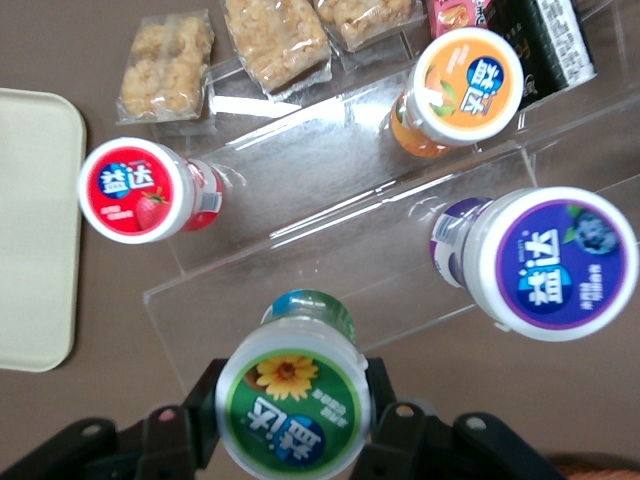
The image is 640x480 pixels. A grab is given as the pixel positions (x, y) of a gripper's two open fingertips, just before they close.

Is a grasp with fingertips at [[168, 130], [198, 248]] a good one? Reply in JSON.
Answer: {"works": true}

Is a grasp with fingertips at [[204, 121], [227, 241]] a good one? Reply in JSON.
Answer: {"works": false, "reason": "slips"}

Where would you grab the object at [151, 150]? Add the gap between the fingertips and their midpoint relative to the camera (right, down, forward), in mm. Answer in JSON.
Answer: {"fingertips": [[152, 257], [163, 130]], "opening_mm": 74, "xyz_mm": [-97, -27, 224]}

